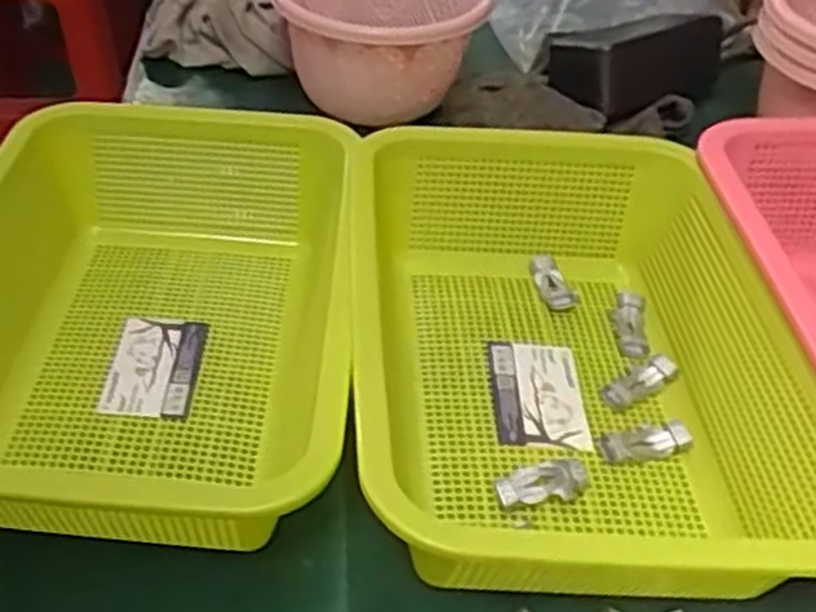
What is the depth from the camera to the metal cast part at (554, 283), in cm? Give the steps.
Edge pixels: (532, 257), (569, 310)
Physical size parallel to the image plane ≈ 3.6 cm
Size in pixels = sqrt((569 - 532)^2 + (310 - 257)^2) = 65 px
Focal length ≈ 900 px
Distance = focal length * physical size / size in pixels = 900 * 3.6 / 65 = 49.8 cm
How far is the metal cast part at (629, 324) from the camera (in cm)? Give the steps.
Edge pixels: (625, 290), (632, 359)
Physical size parallel to the image plane ≈ 3.7 cm
Size in pixels = sqrt((632 - 625)^2 + (359 - 290)^2) = 69 px
Distance = focal length * physical size / size in pixels = 900 * 3.7 / 69 = 48.3 cm
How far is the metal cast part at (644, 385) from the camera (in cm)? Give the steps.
Edge pixels: (605, 403), (673, 361)
Physical size parallel to the image plane ≈ 4.0 cm
Size in pixels = sqrt((673 - 605)^2 + (403 - 361)^2) = 80 px
Distance = focal length * physical size / size in pixels = 900 * 4.0 / 80 = 45.0 cm
